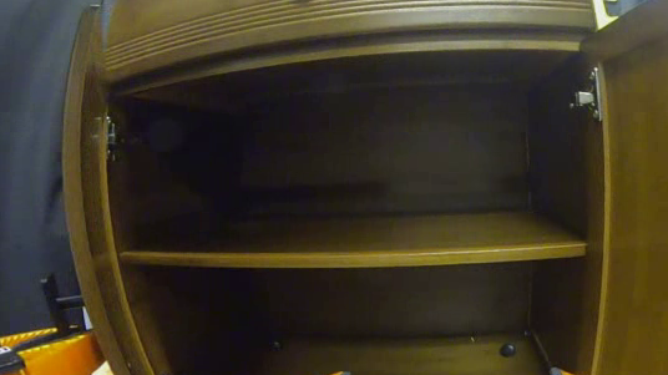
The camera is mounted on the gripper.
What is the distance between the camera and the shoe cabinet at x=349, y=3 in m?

0.346 m

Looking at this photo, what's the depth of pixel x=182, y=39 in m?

0.400 m

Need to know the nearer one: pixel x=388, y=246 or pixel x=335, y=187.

Pixel x=388, y=246

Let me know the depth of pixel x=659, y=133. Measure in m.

0.196 m

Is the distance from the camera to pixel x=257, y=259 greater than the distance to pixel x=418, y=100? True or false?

False

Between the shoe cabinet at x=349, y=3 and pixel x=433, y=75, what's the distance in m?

0.219 m

